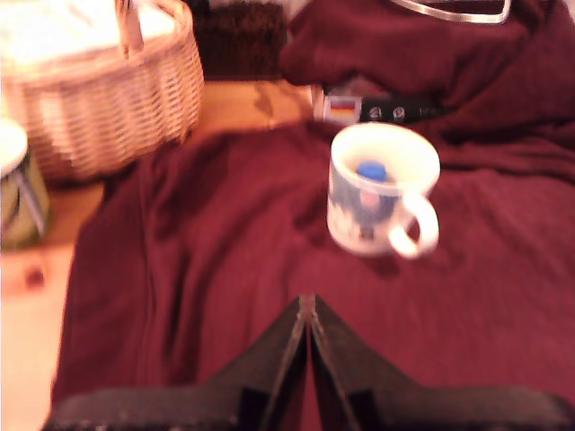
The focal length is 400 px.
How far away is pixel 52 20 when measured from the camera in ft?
1.14

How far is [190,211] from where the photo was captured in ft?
1.17

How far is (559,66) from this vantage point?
1.293 ft

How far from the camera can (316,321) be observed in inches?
4.24

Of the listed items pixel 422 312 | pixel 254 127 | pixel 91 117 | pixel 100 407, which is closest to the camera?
pixel 100 407

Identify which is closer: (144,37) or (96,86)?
(96,86)

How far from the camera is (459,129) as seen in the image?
1.427 feet

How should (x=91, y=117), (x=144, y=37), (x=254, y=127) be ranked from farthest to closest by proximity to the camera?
(x=254, y=127), (x=144, y=37), (x=91, y=117)

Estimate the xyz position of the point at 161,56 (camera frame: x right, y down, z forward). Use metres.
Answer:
(-0.111, -0.141, 0.351)

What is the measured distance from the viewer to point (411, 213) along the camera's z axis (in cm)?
31.0

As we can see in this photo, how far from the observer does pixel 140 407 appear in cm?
5.5

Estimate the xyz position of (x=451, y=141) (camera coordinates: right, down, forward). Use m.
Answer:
(0.176, -0.085, 0.445)

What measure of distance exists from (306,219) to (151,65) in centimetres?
18.7

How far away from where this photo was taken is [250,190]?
38.2cm

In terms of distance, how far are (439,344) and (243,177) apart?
22.9 centimetres

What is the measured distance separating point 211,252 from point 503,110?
32.8cm

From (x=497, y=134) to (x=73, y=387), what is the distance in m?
0.45

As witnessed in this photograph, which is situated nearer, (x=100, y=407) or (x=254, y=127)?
(x=100, y=407)

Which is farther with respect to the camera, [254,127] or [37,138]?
[254,127]

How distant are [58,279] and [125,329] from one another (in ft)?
0.26

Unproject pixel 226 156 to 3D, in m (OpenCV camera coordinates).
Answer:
(-0.065, -0.064, 0.413)

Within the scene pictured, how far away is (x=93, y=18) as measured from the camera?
0.36 m

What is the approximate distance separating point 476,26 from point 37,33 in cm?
39.7
